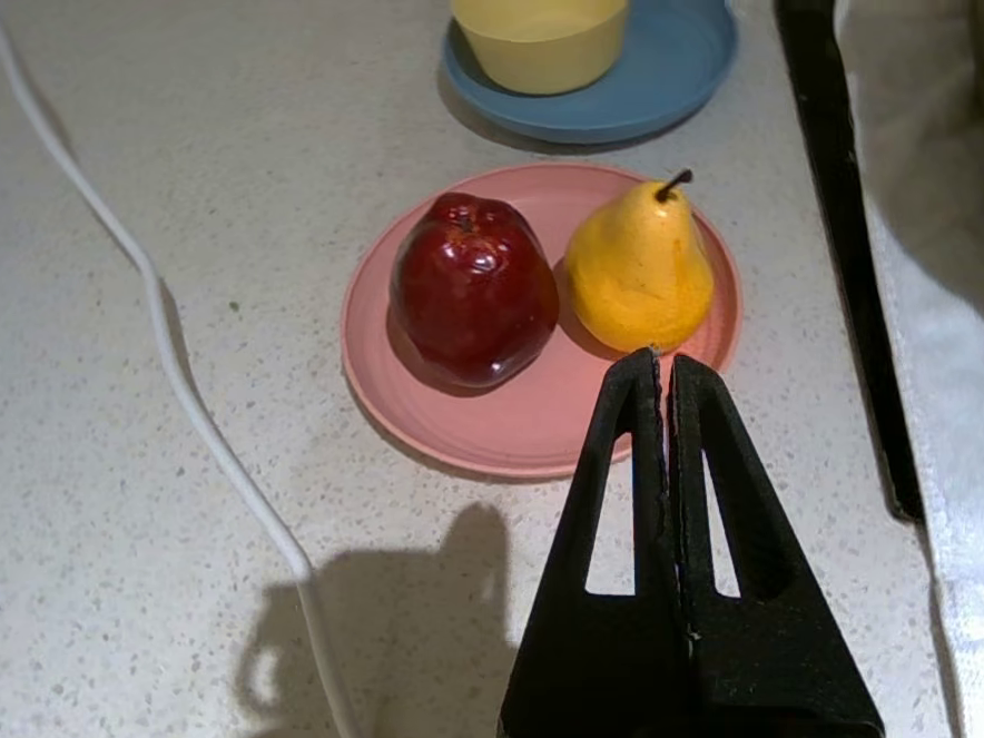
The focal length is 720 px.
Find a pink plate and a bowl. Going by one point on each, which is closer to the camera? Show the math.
Pink plate: pixel (505, 432), depth ≈ 33.6 cm
Bowl: pixel (544, 42), depth ≈ 42.2 cm
Comparison: 33.6 < 42.2
Answer: pink plate
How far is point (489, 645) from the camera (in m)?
0.29
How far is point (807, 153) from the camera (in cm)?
43.1
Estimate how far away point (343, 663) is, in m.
0.29
